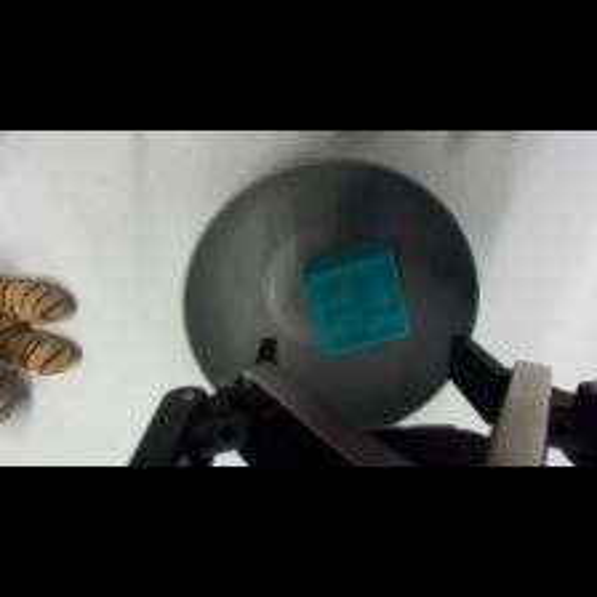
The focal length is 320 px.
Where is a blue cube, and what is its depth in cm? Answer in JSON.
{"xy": [355, 294], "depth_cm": 19.2}
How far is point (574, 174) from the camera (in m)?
0.22
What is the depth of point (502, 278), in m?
0.24
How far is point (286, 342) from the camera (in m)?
0.24
